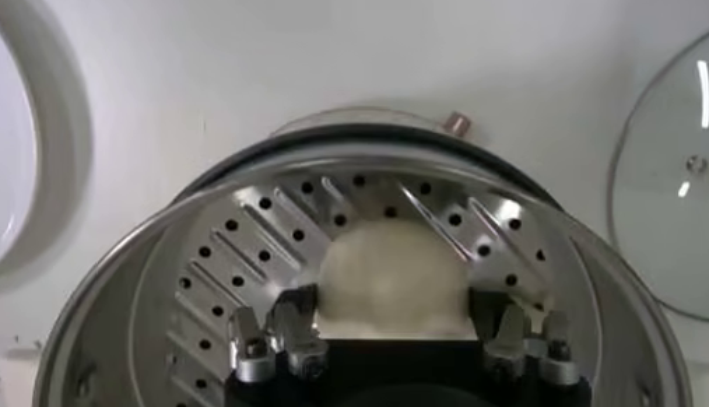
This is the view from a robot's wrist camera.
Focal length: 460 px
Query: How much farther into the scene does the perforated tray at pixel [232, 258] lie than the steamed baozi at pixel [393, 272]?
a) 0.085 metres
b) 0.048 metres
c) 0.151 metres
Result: b)
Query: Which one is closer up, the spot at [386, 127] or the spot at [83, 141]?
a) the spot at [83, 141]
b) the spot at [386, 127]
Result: b)
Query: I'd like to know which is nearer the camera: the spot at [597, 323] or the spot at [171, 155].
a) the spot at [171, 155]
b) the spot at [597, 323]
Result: b)
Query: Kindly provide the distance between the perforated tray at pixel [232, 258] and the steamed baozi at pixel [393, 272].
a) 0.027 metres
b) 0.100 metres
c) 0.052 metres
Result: b)
